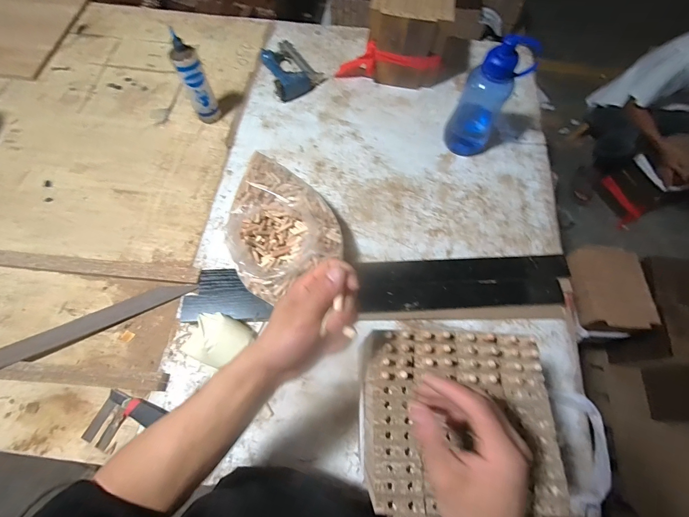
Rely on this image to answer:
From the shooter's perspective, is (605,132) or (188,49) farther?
(605,132)

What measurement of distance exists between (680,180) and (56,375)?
2.23 metres

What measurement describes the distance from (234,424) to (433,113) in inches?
34.13

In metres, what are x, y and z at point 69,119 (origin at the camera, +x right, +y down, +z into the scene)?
(-0.698, -0.353, 0.806)

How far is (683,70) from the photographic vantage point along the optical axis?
1207 mm

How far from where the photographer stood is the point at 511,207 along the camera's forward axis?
765mm

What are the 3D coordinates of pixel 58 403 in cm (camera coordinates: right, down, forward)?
(-51.8, 26.3, 57.6)

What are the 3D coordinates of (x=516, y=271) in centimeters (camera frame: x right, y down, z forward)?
(36.8, 2.7, 67.8)

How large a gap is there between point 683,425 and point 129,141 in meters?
2.20

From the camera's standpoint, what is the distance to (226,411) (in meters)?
0.31

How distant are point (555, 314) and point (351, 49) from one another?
2.956 feet

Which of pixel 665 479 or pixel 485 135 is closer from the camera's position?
pixel 485 135

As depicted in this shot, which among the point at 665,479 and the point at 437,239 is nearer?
the point at 437,239

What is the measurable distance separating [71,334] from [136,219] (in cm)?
26.9

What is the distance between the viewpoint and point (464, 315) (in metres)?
0.68

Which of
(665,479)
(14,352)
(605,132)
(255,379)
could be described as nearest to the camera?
(255,379)

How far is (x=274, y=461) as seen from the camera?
55.3 centimetres

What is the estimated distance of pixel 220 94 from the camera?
863 mm

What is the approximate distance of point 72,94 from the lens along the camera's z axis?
2.731 ft

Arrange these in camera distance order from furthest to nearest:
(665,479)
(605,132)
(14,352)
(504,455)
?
(605,132) > (665,479) > (14,352) > (504,455)

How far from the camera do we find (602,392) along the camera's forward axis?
1359mm

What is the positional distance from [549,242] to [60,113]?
1.23 metres

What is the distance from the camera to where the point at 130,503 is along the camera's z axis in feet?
0.97
